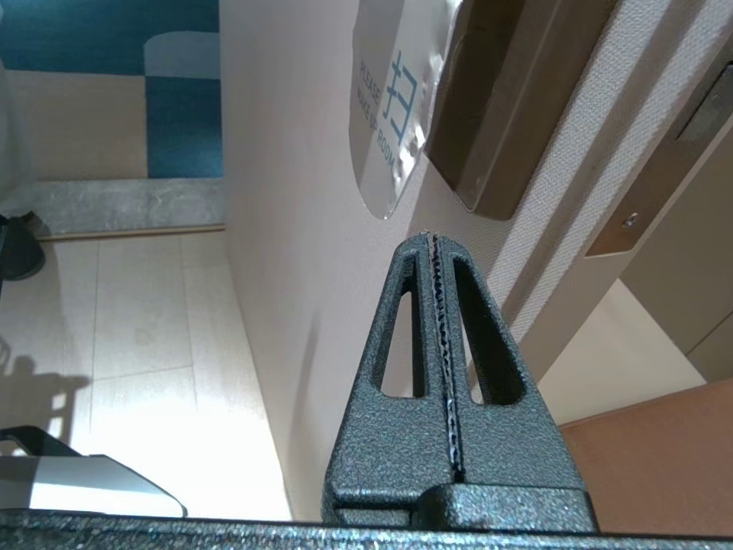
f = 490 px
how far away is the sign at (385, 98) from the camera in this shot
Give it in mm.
roughly 185 millimetres
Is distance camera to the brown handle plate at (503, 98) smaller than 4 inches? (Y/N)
N
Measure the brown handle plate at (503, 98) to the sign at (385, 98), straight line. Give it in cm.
roughly 4.6 centimetres
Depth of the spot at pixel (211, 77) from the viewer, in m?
roughly 1.884 metres
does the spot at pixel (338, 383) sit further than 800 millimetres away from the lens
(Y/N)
N
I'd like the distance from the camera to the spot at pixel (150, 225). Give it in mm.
roughly 1326 millimetres
